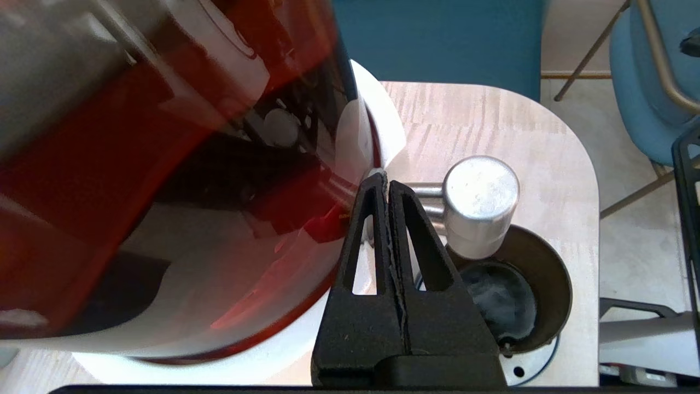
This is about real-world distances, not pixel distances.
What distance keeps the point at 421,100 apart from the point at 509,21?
62.3 cm

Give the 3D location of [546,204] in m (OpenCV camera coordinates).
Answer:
(0.214, 0.002, 0.389)

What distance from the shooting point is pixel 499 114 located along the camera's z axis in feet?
1.484

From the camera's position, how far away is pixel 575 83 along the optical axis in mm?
1264

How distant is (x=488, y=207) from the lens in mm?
119

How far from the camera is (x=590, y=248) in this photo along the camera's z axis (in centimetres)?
35.6

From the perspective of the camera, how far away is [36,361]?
0.468m

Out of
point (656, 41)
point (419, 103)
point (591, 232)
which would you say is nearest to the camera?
point (591, 232)

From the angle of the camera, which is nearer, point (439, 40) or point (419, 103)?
point (419, 103)

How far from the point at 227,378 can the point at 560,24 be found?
4.123ft

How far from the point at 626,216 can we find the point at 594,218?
89.6 cm

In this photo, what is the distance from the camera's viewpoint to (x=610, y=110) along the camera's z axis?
3.921ft

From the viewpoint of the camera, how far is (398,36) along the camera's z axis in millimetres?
996

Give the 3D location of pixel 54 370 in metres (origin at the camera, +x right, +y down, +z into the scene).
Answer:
(-0.382, 0.216, 0.456)

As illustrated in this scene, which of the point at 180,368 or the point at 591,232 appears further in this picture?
the point at 591,232

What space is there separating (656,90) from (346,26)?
77.6cm

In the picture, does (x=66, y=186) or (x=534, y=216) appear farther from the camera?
(x=534, y=216)

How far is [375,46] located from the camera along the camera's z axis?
1001mm

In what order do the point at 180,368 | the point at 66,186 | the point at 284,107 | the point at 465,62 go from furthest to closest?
the point at 465,62
the point at 180,368
the point at 284,107
the point at 66,186

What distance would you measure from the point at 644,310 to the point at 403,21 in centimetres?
92.8

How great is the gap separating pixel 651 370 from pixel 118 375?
93.4 cm

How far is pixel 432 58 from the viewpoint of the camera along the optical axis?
3.038 ft

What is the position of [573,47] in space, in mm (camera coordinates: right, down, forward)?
(692, -484, 1101)
